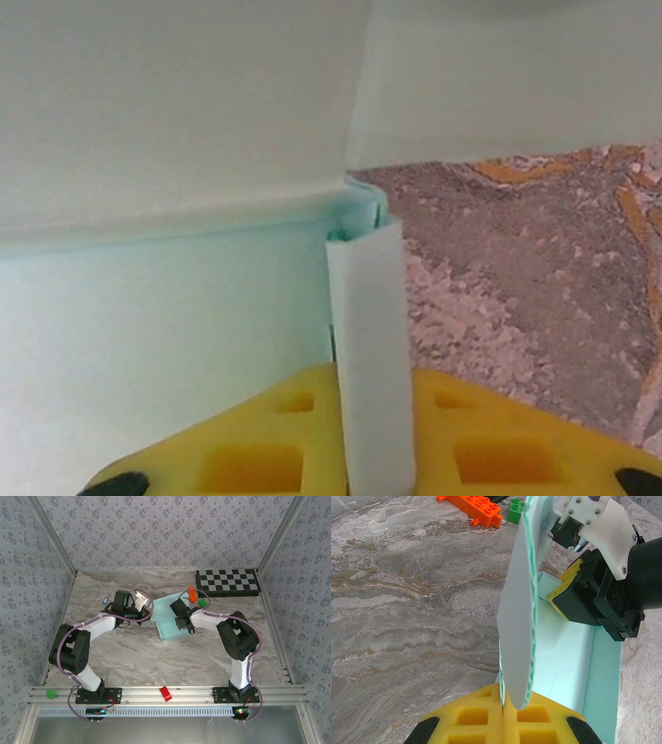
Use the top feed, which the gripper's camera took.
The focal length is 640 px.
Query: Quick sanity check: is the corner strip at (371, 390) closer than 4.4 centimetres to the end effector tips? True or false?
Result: true
